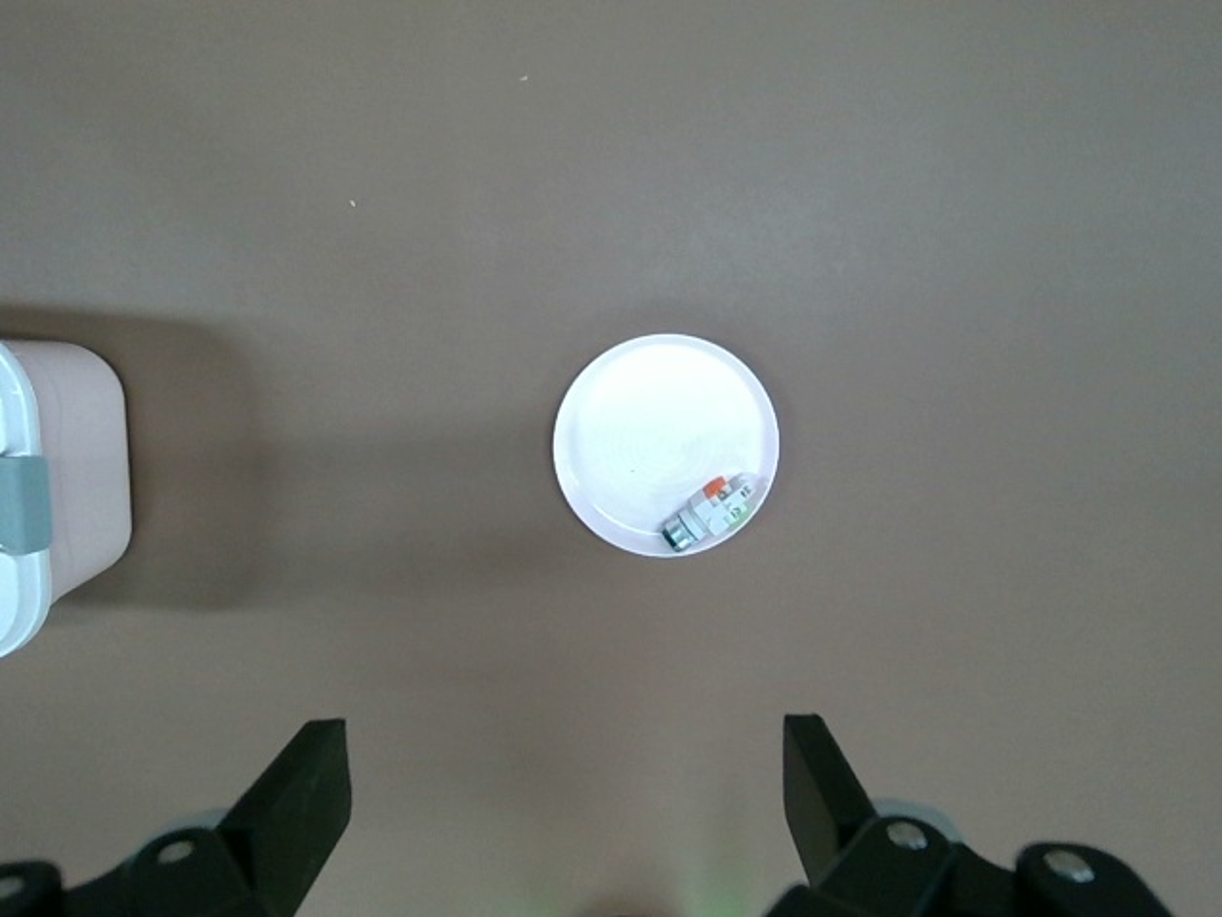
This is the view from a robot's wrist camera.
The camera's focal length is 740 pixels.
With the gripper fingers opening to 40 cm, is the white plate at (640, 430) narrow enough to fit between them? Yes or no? yes
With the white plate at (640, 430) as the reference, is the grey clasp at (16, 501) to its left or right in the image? left
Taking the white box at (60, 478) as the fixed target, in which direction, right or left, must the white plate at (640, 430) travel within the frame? left
